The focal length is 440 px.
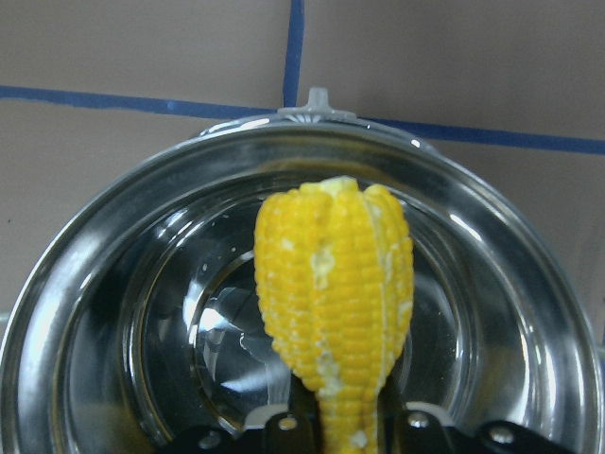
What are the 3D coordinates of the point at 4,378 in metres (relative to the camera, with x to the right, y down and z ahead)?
(-0.114, 0.057, 0.165)

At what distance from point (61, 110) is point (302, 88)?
159mm

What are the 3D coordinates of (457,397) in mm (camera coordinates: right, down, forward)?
(87, 97, 251)

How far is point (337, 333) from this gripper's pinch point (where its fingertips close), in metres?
0.048

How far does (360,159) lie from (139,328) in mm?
144

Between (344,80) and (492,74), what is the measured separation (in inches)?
3.85

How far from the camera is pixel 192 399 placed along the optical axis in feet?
0.833

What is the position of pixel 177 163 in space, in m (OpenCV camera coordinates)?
(-0.046, -0.024, 0.158)

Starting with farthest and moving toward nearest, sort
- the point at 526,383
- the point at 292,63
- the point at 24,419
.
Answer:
the point at 292,63 > the point at 526,383 > the point at 24,419

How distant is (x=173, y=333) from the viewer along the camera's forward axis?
246 millimetres

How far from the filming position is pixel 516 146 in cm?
29.3

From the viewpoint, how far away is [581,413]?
0.174 metres

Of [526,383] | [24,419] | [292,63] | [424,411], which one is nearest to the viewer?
[424,411]

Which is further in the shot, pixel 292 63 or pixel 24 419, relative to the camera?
pixel 292 63

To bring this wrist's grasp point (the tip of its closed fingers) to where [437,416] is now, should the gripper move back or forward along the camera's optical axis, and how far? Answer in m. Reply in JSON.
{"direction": "back", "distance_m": 0.047}

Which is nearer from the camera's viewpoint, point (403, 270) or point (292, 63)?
point (403, 270)

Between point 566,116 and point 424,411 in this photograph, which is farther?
point 566,116

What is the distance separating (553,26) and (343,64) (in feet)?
0.462

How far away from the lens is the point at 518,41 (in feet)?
0.946

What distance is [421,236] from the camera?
0.219m

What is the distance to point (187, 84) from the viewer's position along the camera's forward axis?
289 millimetres

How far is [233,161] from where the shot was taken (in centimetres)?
16.5

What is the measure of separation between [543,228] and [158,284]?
0.250 meters

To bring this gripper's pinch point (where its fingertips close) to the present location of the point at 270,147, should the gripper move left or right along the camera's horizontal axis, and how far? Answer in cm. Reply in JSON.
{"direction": "left", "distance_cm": 2.5}

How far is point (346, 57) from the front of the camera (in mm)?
288

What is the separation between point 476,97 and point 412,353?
0.562 ft

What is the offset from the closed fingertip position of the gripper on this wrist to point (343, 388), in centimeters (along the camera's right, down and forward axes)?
(-0.2, -1.2, -3.6)
